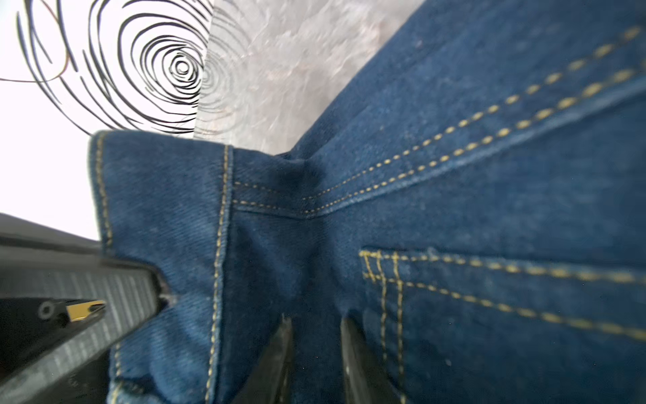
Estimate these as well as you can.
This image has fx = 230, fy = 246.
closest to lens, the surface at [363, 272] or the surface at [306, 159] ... The surface at [363, 272].
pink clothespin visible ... 0.
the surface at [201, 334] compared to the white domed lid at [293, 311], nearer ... No white domed lid in this image.
